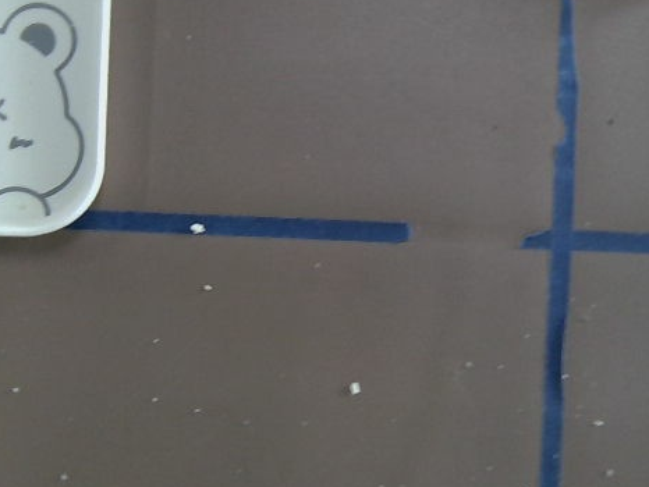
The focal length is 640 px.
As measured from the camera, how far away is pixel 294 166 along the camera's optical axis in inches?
12.17

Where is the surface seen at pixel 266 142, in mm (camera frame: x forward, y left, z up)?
(310, 28, 48)

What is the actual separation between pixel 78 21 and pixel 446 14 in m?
0.176

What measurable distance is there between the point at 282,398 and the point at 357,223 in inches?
3.56

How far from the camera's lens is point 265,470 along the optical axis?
0.298 meters

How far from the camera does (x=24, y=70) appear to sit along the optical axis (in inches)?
12.18

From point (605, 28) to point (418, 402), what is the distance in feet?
0.660

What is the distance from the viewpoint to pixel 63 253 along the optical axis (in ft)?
1.002

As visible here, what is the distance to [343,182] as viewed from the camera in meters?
0.309

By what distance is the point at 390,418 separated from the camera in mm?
300

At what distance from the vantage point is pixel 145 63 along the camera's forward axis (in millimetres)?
312

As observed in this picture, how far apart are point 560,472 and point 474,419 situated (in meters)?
0.047

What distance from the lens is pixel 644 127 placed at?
0.312 metres

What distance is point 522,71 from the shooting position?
1.028 feet

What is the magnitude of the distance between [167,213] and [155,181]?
16 millimetres

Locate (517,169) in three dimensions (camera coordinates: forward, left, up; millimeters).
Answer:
(310, -92, 35)

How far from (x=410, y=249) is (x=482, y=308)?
1.73 inches

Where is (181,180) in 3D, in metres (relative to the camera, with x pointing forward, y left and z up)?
(0.308, 0.068, 0.030)
